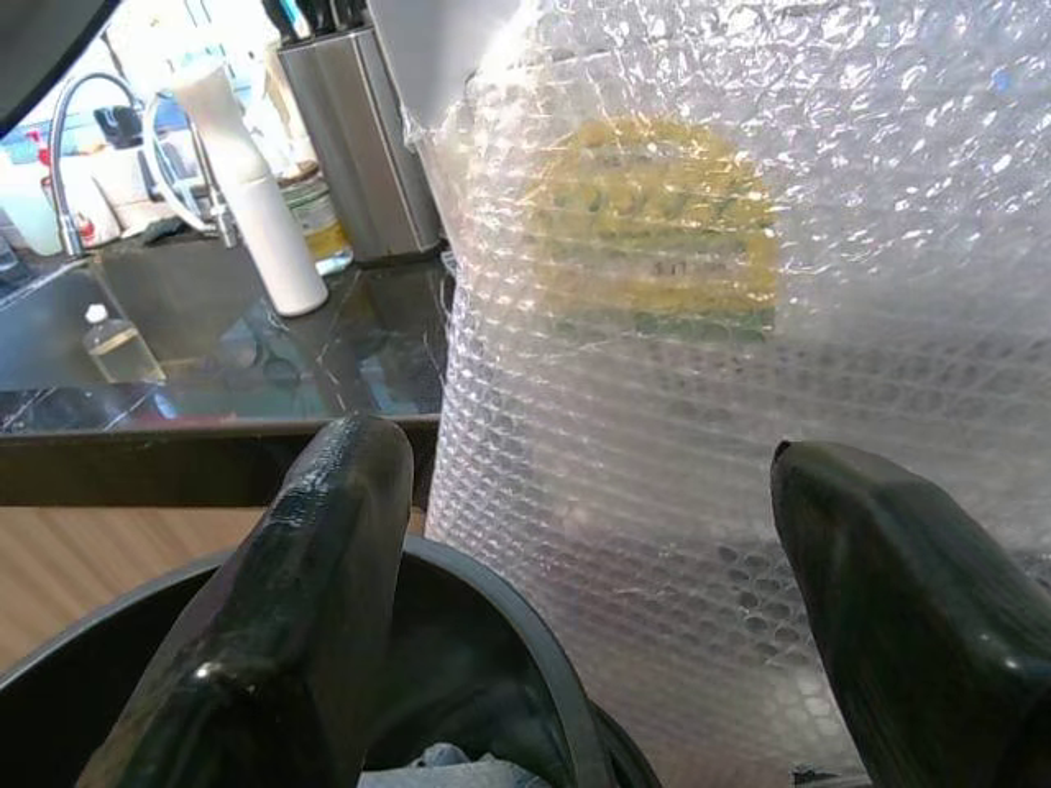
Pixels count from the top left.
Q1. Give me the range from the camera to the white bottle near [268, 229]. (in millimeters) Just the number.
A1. 648

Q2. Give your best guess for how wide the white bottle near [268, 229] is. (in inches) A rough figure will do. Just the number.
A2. 2

